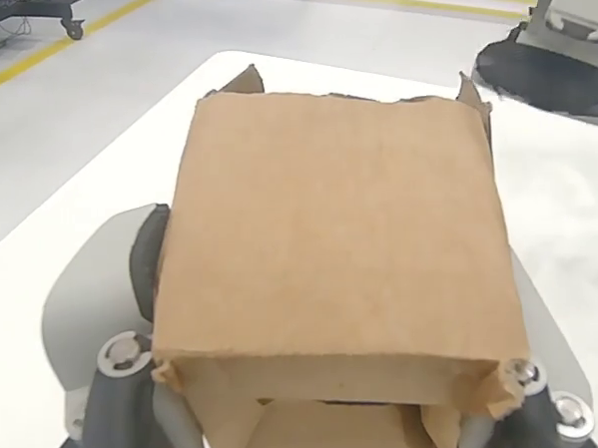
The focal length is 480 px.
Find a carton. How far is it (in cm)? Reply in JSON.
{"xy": [337, 306], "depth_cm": 8.7}
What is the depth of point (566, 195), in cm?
47.4
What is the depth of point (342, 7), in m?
2.697
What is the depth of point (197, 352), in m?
0.085
